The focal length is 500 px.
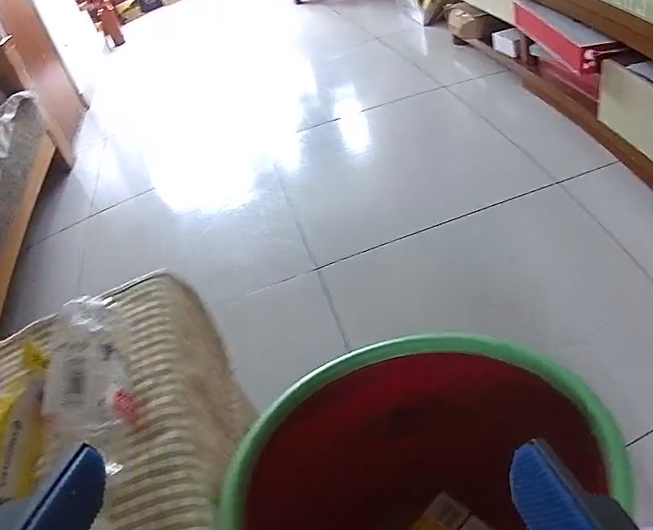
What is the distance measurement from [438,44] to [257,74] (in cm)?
72.9

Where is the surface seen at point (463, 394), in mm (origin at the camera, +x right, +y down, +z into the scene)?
(104, 97, 362)

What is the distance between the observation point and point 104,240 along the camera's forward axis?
1341 millimetres

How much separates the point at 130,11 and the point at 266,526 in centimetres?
456.7

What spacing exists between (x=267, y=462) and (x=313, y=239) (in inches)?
32.88

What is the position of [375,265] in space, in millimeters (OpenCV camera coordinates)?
(100, 0, 1021)

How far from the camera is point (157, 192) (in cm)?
144.8

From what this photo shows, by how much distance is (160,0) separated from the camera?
3.807 m

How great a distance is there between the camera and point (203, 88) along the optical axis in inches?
78.17

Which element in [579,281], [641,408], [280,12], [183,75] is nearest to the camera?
[641,408]

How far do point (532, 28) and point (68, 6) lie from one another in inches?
100.65

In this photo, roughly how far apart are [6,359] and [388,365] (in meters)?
0.352

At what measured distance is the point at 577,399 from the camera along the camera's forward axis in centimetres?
27.5

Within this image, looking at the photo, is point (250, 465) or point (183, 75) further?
point (183, 75)

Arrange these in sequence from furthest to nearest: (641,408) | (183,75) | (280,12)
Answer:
(280,12)
(183,75)
(641,408)

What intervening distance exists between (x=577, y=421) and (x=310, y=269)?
0.808 meters

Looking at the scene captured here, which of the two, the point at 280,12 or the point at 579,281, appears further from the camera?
the point at 280,12

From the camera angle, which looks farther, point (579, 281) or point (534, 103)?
point (534, 103)

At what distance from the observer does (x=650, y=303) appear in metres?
0.790

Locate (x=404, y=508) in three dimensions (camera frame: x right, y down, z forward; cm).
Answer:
(7.4, 22.5, 42.5)

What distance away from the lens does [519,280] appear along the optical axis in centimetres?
90.7

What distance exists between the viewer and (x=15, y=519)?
0.230 feet

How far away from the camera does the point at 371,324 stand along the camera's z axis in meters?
0.916
